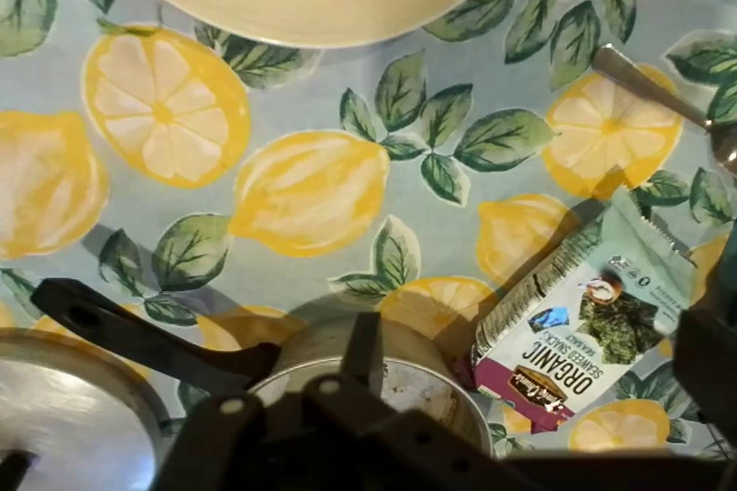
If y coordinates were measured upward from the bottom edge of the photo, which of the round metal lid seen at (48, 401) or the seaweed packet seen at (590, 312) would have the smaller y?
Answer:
the round metal lid
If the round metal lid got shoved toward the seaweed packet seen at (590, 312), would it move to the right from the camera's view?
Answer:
yes
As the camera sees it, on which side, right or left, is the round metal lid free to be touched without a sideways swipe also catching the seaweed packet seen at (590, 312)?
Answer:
left
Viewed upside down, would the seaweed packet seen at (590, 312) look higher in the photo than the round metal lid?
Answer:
no
